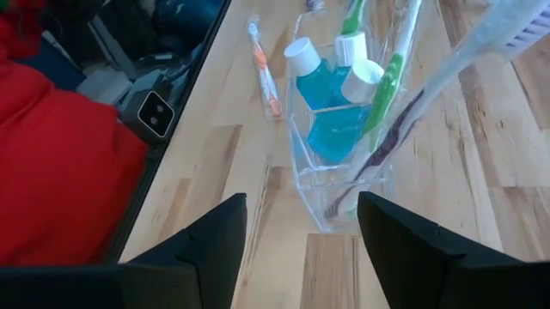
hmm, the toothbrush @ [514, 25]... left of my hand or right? Right.
